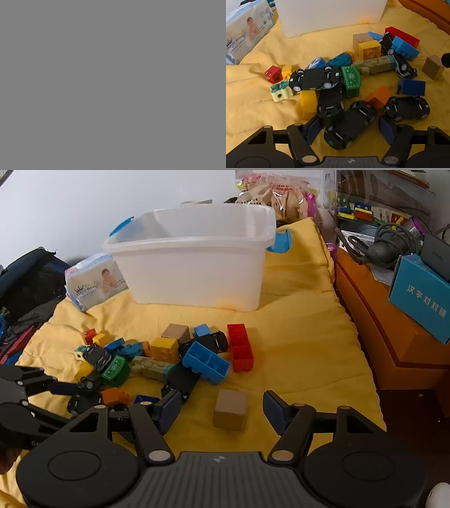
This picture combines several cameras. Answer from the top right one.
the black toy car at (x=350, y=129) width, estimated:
2.9 centimeters
